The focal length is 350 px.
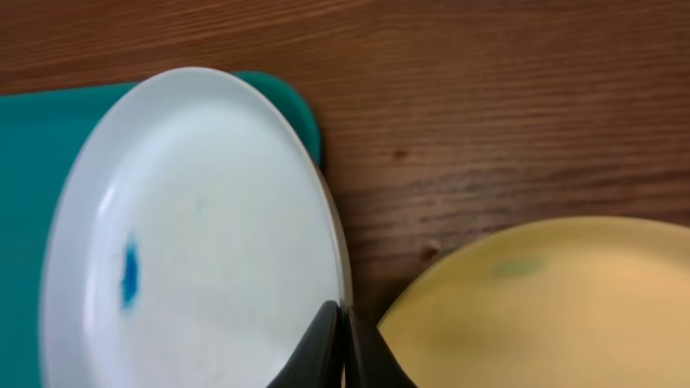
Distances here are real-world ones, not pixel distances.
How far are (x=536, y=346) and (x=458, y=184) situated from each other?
0.074 metres

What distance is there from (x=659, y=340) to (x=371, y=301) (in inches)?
4.41

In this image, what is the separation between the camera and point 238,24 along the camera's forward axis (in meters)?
0.218

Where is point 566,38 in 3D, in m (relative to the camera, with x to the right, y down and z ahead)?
(0.108, -0.074, 0.166)

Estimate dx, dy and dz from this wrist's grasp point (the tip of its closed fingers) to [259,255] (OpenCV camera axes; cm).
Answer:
(-3.3, -1.0, 4.5)

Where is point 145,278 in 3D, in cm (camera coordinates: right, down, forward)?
(-9.8, 4.3, 17.4)

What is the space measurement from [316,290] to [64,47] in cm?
27.3

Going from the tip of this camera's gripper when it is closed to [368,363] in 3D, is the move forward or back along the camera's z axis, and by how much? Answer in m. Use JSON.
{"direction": "back", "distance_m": 0.034}

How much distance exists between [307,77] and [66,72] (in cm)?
18.6

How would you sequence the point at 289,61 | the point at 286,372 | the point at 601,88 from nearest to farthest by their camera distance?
1. the point at 286,372
2. the point at 601,88
3. the point at 289,61

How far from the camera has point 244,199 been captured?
145 mm

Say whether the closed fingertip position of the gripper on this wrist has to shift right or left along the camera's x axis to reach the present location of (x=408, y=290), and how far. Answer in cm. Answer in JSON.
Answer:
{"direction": "right", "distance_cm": 2.8}

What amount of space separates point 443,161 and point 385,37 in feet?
0.254

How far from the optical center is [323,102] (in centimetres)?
19.1

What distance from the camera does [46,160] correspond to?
232 mm

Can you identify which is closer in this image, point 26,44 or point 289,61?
point 289,61

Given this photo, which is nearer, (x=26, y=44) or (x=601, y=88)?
(x=601, y=88)

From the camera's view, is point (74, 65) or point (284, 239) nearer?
point (284, 239)

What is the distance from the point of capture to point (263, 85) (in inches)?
7.46

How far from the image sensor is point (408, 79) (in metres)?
0.182

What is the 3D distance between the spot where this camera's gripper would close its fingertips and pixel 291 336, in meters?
0.047

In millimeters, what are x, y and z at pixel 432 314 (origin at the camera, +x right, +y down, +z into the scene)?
(38, 51, 148)

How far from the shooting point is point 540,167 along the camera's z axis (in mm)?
157

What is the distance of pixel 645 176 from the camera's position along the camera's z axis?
0.146m

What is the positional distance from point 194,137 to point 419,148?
10.7 cm

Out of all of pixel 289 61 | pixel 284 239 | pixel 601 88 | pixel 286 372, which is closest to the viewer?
pixel 286 372

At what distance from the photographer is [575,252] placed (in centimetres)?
14.2
